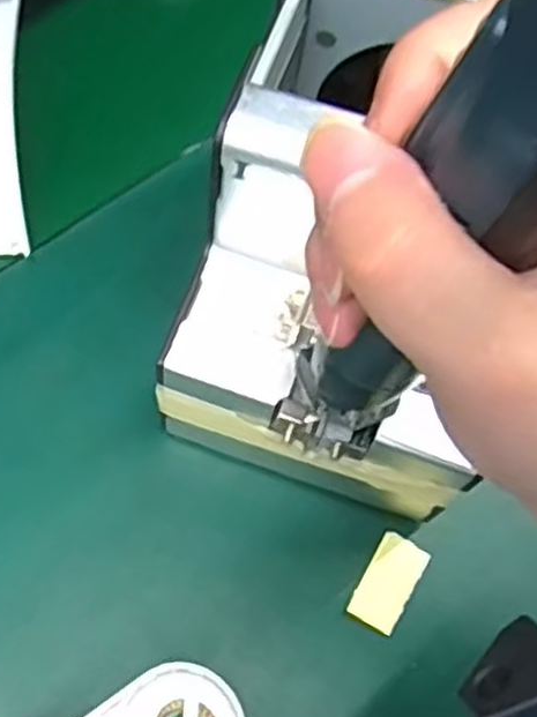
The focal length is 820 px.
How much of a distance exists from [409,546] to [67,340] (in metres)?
0.190

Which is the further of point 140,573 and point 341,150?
point 140,573

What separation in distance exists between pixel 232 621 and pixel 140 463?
0.084 m

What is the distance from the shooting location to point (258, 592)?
35.7cm

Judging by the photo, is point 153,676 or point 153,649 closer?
point 153,676

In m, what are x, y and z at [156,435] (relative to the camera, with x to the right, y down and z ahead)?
(-0.053, 0.037, 0.384)

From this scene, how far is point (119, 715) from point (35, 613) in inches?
2.88

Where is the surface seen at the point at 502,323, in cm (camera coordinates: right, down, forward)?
(4.2, -0.6, 15.9)

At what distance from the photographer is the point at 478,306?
15.7cm

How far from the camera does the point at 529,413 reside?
0.166 meters

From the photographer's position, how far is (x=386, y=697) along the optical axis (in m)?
0.344

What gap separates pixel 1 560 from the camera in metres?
0.358

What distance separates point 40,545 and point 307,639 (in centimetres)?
12.7

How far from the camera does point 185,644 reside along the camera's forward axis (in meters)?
0.348

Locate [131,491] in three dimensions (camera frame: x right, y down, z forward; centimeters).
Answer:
(-6.4, 6.2, 37.5)

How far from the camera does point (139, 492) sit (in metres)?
0.374

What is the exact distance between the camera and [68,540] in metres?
0.365

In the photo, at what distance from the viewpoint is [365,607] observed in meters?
0.358

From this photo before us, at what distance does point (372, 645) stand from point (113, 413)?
6.20 inches

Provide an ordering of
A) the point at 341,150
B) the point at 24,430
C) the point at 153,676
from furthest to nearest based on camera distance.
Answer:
the point at 24,430, the point at 153,676, the point at 341,150

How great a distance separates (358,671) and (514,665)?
0.136 metres

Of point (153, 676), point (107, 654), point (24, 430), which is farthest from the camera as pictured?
point (24, 430)

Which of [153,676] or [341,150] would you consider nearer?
[341,150]
